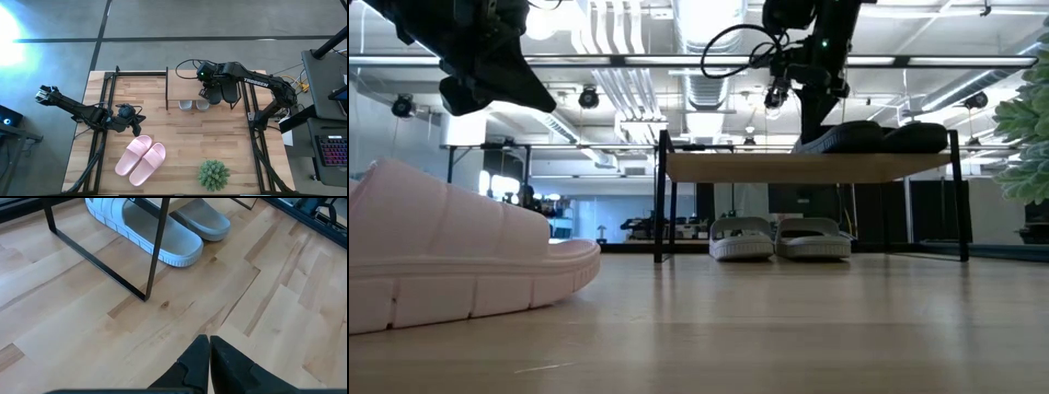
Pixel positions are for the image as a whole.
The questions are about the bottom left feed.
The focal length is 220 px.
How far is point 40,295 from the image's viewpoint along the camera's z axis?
301 millimetres

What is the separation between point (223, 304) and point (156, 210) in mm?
194

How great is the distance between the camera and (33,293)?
30.1 cm

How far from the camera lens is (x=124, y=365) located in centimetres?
26.4

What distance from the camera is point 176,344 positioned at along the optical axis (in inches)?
11.51

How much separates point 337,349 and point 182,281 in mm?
288

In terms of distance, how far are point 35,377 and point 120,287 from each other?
0.504 ft

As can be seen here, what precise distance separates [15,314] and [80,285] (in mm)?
84

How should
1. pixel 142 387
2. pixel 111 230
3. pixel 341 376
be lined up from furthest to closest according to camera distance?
pixel 111 230 → pixel 341 376 → pixel 142 387

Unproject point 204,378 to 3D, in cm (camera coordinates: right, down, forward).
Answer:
(0.9, 2.4, 6.2)

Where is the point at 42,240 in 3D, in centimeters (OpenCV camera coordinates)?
(-20.6, -8.7, 36.1)

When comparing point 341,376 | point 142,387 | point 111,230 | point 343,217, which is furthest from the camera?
point 343,217

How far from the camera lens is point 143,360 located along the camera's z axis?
0.272m

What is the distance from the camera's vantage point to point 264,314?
1.164ft

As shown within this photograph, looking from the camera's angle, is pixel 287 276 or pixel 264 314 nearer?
pixel 264 314

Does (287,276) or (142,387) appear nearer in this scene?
(142,387)

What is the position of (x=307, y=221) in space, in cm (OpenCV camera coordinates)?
(36.7, -20.3, 57.2)

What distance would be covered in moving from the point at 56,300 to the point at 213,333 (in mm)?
222

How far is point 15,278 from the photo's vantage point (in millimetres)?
311

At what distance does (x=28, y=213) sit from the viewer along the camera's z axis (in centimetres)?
39.2

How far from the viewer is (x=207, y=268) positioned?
39.3 centimetres

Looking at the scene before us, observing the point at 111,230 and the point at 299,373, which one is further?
the point at 111,230

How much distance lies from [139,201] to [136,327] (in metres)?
0.157
